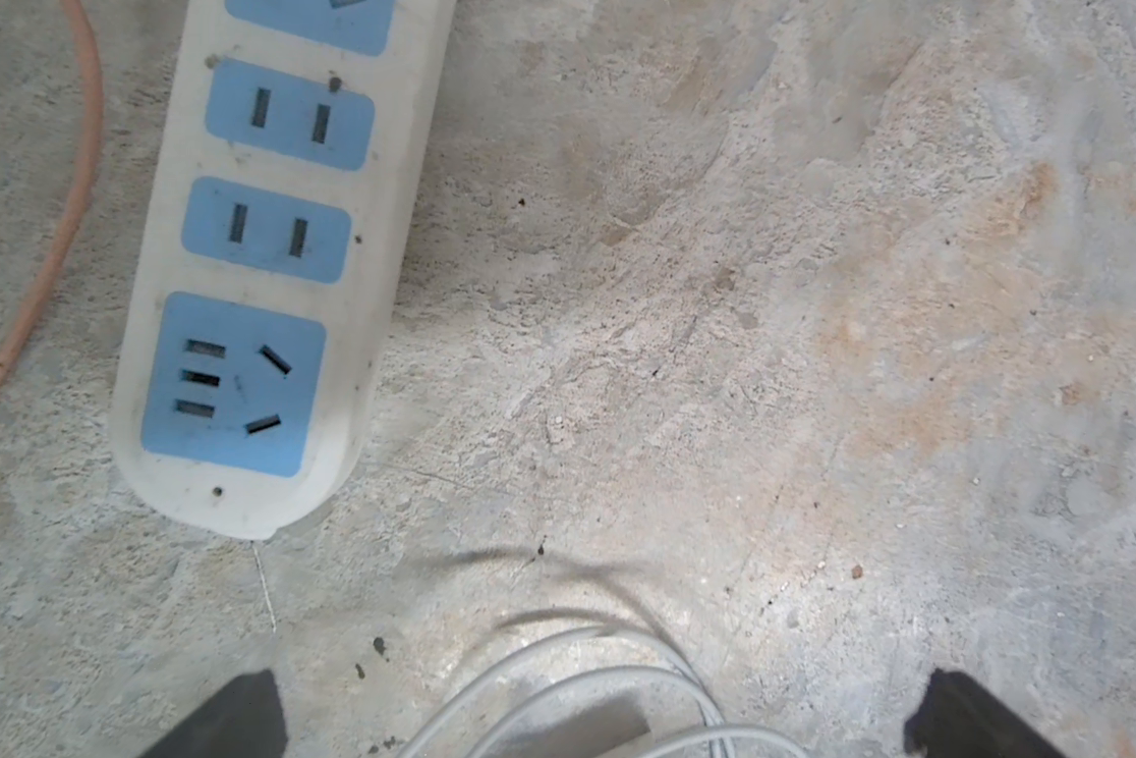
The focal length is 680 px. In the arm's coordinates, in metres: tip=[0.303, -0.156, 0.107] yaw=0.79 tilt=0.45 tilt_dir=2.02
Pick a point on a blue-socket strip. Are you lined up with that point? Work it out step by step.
Blue-socket strip: pixel (313, 91)
Spot straight below the gripper: (538, 491)
Error right in the image ≈ -0.051 m
Error up in the image ≈ 0.094 m
Image right, in the arm's axes = (cos(yaw), sin(yaw)) = (cos(0.79), sin(0.79)) = (0.704, 0.710)
Image up, in the arm's axes = (-sin(yaw), cos(yaw)) = (-0.710, 0.704)
Move = error right × image right + error up × image up = -0.051 × (0.704, 0.710) + 0.094 × (-0.710, 0.704) = (-0.103, 0.030) m
New position = tip + move = (0.303, -0.156) + (-0.103, 0.030) = (0.200, -0.126) m
Length of the move = √((-0.103)² + 0.030²) = 0.107 m
Lined up (within 0.02 m)? 0.107 ≥ 0.02, so no
